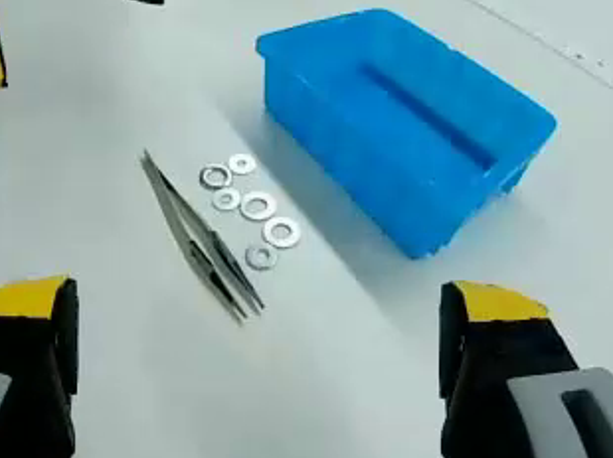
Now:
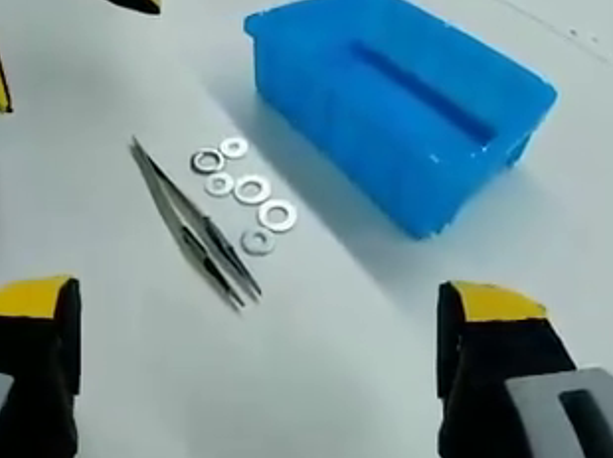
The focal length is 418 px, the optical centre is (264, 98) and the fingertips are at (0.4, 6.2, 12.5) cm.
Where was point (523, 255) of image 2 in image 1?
[519, 273]
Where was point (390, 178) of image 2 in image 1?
[390, 200]
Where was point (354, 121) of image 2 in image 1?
[359, 143]
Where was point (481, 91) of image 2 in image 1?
[484, 118]
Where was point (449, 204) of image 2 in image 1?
[447, 227]
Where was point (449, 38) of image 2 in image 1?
[456, 64]
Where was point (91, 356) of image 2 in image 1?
[89, 361]
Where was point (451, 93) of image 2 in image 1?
[455, 119]
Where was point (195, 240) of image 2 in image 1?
[202, 254]
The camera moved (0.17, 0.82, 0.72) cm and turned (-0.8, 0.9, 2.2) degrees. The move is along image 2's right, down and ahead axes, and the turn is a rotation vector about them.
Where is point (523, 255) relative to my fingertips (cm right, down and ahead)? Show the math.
Match in image 1: (519, 273)
Lens distortion: too large to triangulate
Estimated depth ~ 17.4 cm
Right of the camera ~ 13.3 cm
Down from the camera ~ 8.1 cm
From the fingertips = (right, down, depth) - fingertips = (13.3, 8.1, 17.4) - (0.4, 6.2, 12.5) = (12.9, 1.9, 4.9) cm
Would the fingertips close on that exact spot? no
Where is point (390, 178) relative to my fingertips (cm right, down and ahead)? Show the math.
Match in image 1: (390, 200)
Lens distortion: too large to triangulate
Estimated depth ~ 18.9 cm
Right of the camera ~ 6.0 cm
Down from the camera ~ 3.8 cm
From the fingertips = (right, down, depth) - fingertips = (6.0, 3.8, 18.9) - (0.4, 6.2, 12.5) = (5.6, -2.4, 6.4) cm
Would the fingertips close on that exact spot? no
